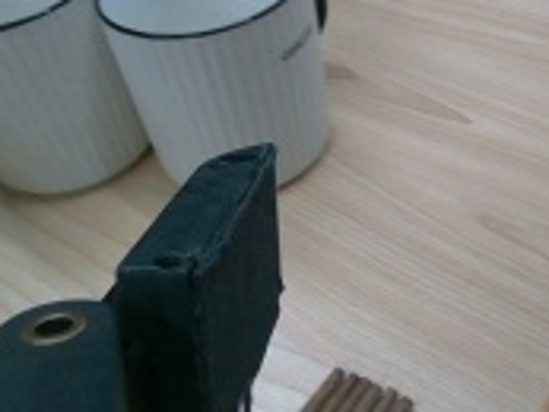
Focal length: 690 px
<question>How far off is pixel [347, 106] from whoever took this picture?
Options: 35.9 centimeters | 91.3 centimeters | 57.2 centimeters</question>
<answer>35.9 centimeters</answer>
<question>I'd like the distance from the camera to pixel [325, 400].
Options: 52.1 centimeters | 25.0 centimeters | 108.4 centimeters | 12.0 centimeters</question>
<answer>25.0 centimeters</answer>
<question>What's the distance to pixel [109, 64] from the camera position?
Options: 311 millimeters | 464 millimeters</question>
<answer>311 millimeters</answer>
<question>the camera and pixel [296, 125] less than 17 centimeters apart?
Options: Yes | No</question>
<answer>No</answer>
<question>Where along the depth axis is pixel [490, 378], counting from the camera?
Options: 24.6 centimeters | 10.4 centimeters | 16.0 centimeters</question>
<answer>24.6 centimeters</answer>
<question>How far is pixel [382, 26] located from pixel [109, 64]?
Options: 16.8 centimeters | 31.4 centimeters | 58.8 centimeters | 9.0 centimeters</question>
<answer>16.8 centimeters</answer>
